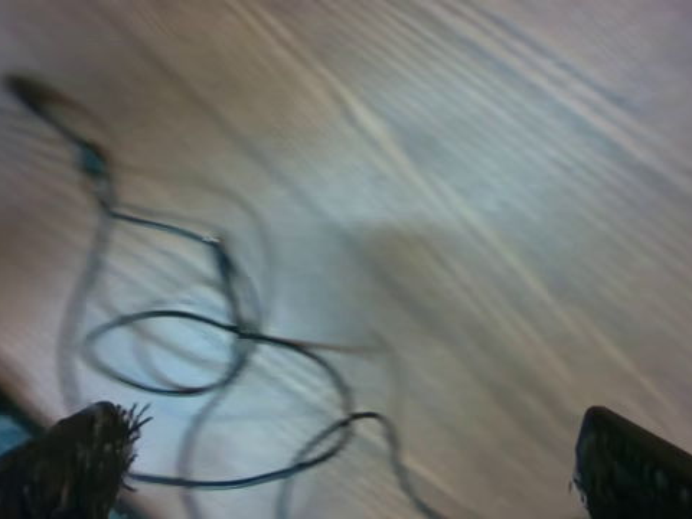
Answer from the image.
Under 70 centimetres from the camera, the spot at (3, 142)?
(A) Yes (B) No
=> A
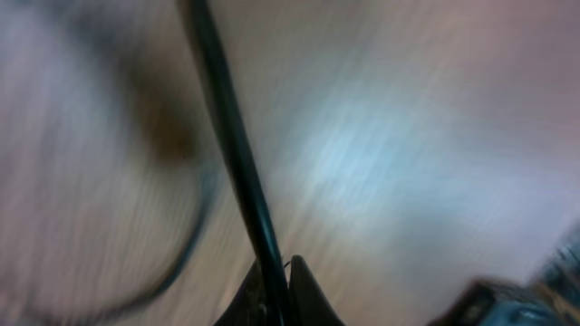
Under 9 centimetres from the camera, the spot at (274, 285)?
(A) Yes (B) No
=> A
